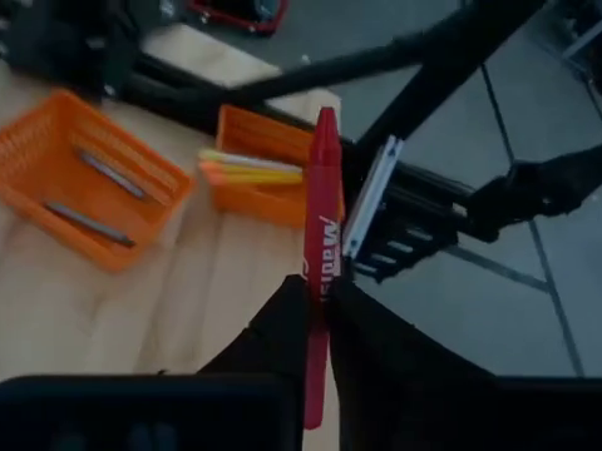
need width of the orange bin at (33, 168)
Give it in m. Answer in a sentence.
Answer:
For the orange bin at (33, 168), the width is 0.153 m.
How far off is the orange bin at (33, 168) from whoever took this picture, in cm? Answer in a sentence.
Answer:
The orange bin at (33, 168) appears at a camera distance of 38.2 cm.
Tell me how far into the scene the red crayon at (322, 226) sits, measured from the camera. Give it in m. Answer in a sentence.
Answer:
Looking through the camera, the red crayon at (322, 226) is about 0.107 m away.
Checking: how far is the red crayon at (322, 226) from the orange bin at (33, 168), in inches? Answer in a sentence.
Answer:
The distance of the red crayon at (322, 226) from the orange bin at (33, 168) is about 14.8 in.
